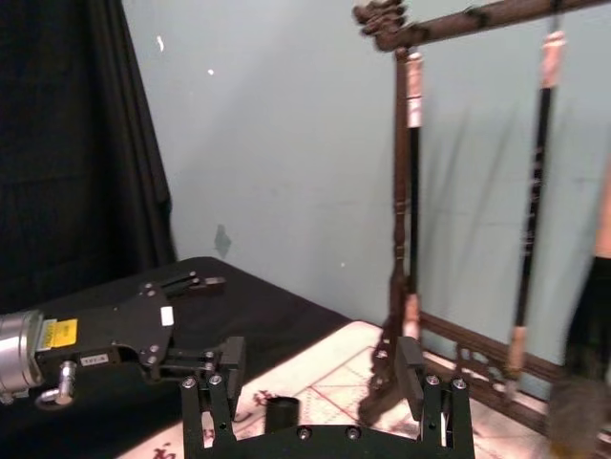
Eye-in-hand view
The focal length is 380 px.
Operator: I need to know if the spot at pixel 454,257 is closer than 20 cm to the camera.
Robot: Nope.
Operator: please estimate depth for the spot at pixel 414,186
Give it in centimeters.
Robot: 28.3 cm.
Operator: What's the camera's distance to the spot at pixel 597,160 in centimeters?
Robot: 29.1 cm.
Operator: Need the camera-distance difference: the spot at pixel 50,59 minus the spot at pixel 289,144. Give it in centimeters.
Robot: 19.6 cm.
Operator: Of the two, the spot at pixel 242,142 and the spot at pixel 342,400, which is closest to the camera?
Robot: The spot at pixel 342,400.
Operator: So how far is the spot at pixel 289,144 from the spot at pixel 454,257 in centimeters?
Robot: 27.7 cm.
Operator: Tell me the distance between the spot at pixel 342,400 and the spot at pixel 414,186. Give it in centimeters.
Robot: 23.2 cm.
